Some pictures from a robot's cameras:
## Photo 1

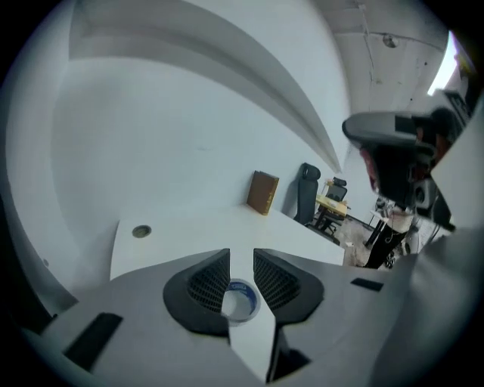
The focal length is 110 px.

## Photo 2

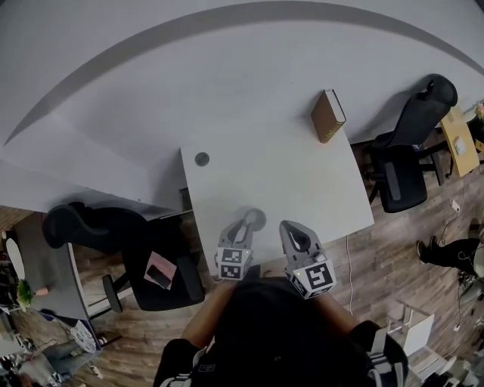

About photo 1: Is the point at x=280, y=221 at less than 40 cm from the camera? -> no
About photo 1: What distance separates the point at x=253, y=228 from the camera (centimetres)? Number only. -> 50.0
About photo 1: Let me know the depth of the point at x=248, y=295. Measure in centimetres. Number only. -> 20.0
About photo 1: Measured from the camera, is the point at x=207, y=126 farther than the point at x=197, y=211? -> no
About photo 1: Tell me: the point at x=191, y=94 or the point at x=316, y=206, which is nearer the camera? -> point at x=191, y=94
